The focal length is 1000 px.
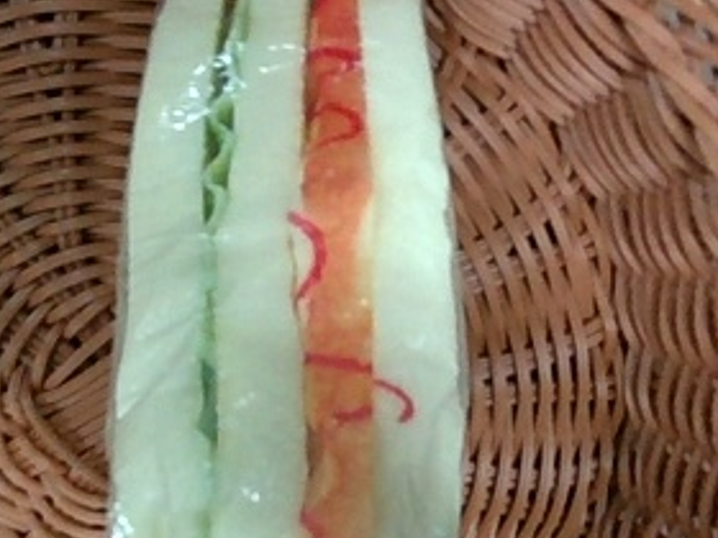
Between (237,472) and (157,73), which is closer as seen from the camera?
(237,472)

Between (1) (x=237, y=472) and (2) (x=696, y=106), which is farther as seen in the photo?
(2) (x=696, y=106)

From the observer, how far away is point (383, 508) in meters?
0.131

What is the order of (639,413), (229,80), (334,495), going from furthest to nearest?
(639,413) > (229,80) > (334,495)

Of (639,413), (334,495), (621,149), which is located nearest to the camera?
(334,495)

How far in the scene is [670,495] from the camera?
8.37 inches

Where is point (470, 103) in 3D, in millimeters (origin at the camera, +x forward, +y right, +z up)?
(204, 23, 35)

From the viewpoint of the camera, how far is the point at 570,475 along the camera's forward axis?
22.6 cm

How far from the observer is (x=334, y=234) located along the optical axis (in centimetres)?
14.1

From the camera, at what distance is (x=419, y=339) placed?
136mm

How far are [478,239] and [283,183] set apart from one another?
0.078 m

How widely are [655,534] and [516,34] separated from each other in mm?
112

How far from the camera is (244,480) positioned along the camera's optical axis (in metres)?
0.132

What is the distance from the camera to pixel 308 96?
149 mm

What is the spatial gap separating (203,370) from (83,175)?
0.094 m

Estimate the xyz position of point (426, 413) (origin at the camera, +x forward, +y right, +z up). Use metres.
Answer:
(0.134, 0.009, -0.019)

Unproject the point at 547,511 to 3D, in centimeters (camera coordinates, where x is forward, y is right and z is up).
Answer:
(23.0, 4.3, -5.5)

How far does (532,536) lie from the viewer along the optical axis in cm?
23.2

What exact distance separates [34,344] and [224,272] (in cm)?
10.3

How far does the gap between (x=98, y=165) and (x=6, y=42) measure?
32mm

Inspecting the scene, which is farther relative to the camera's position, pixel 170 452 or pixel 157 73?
pixel 157 73

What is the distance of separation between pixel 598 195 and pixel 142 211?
0.102 metres

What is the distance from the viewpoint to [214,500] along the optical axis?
0.431 ft
